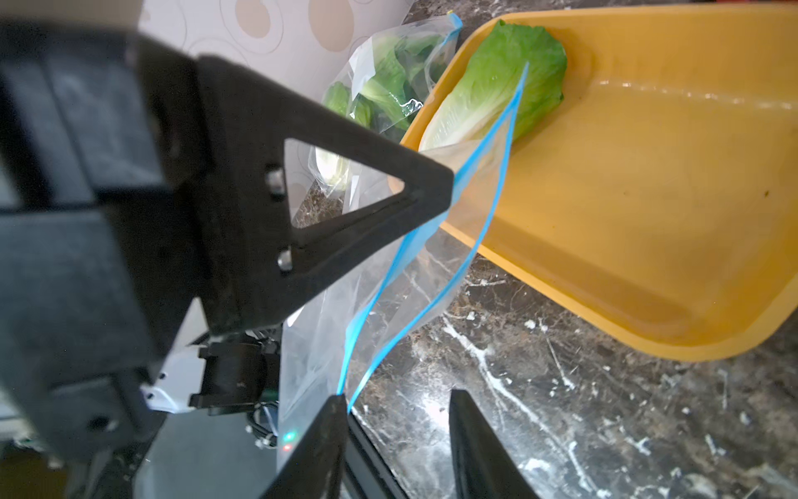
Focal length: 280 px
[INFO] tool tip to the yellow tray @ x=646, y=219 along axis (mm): 179
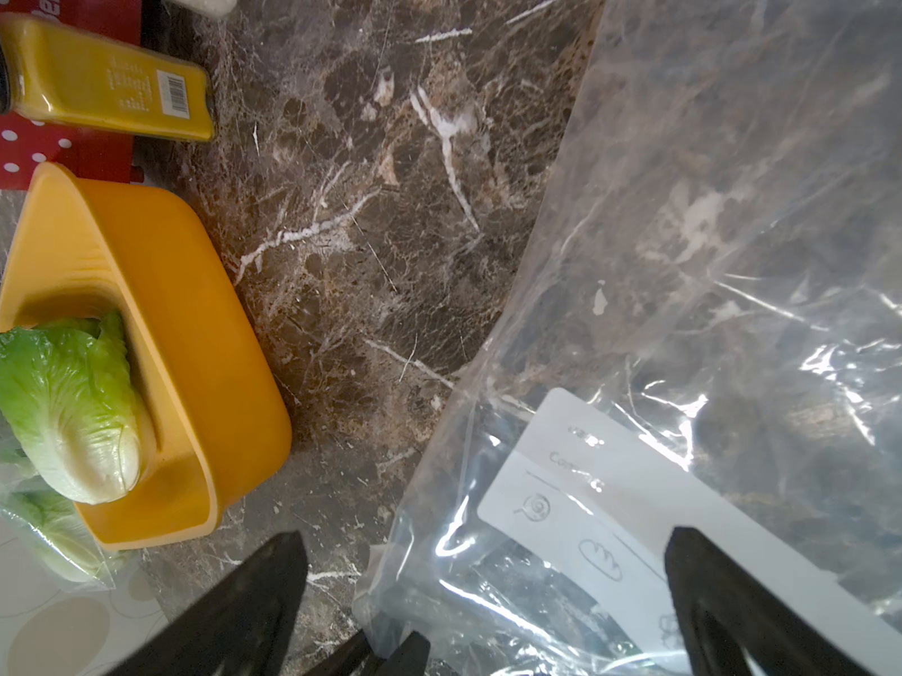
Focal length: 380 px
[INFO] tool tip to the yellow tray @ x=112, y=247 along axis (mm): 155
